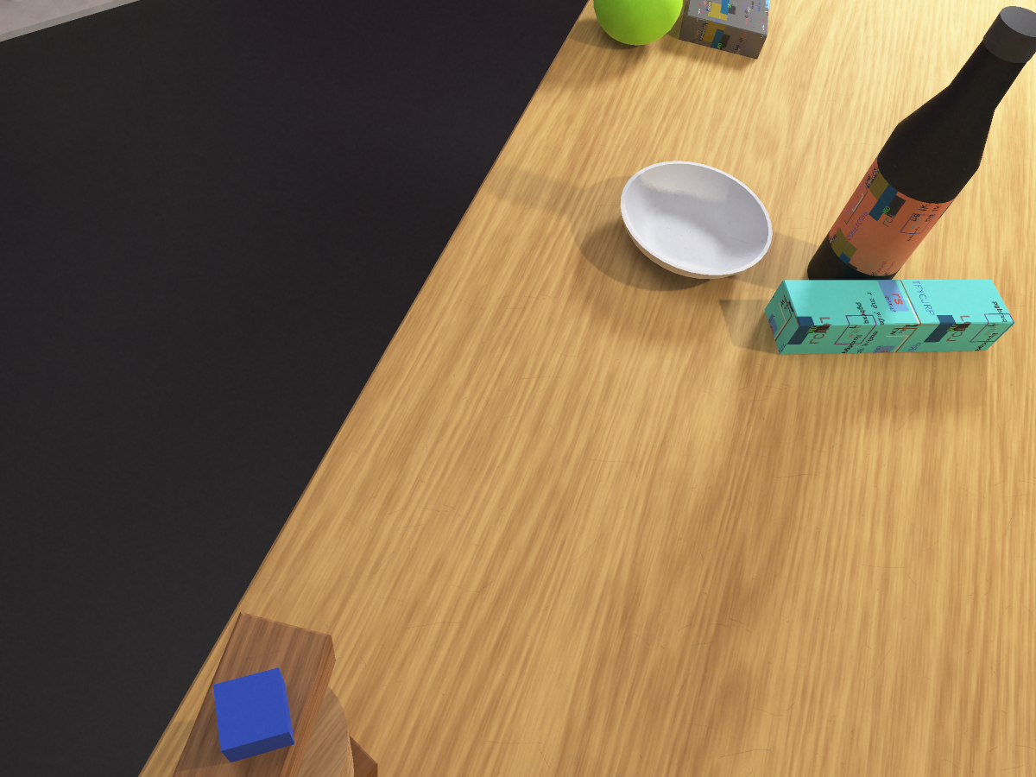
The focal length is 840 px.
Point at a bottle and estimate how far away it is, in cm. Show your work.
Location: (925, 161)
Endpoints: (896, 126), (968, 181)
Apparent span = √((968 − 896)² + (181 − 126)²) = 91 px
Physical span ≈ 5.9 cm
Distance from the camera = focal length × physical span ÷ apparent span = 840 × 5.9 ÷ 91 = 54.5 cm
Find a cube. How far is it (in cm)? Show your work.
Location: (253, 715)
Endpoints: (242, 677), (262, 753)
Apparent span = √((262 − 242)² + (753 − 677)²) = 79 px
Physical span ≈ 2.5 cm
Distance from the camera = focal length × physical span ÷ apparent span = 840 × 2.5 ÷ 79 = 26.6 cm
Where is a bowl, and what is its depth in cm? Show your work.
Location: (695, 219)
Endpoints: (621, 196), (769, 245)
Apparent span = √((769 − 621)² + (245 − 196)²) = 156 px
Physical span ≈ 12.1 cm
Distance from the camera = focal length × physical span ÷ apparent span = 840 × 12.1 ÷ 156 = 65.2 cm
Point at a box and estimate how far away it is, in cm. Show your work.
Location: (886, 316)
Endpoints: (767, 317), (1008, 312)
Apparent span = √((1008 − 767)² + (317 − 312)²) = 241 px
Physical span ≈ 18.1 cm
Distance from the camera = focal length × physical span ÷ apparent span = 840 × 18.1 ÷ 241 = 63.1 cm
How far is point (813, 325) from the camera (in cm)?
59.7
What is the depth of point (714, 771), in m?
0.458
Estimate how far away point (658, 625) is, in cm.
49.8
